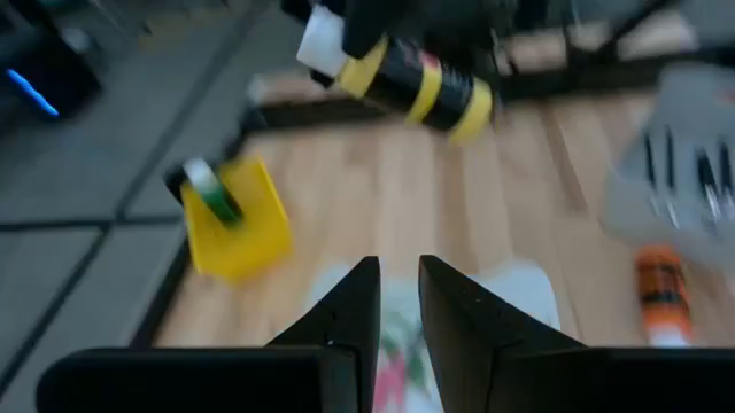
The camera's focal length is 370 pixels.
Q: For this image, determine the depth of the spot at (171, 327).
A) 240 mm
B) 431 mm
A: B) 431 mm
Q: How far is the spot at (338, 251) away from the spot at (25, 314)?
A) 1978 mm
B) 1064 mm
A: A) 1978 mm
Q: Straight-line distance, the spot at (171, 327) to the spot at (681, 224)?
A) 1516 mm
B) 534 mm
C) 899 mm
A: B) 534 mm
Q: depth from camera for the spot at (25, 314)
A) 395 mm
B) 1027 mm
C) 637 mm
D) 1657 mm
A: D) 1657 mm
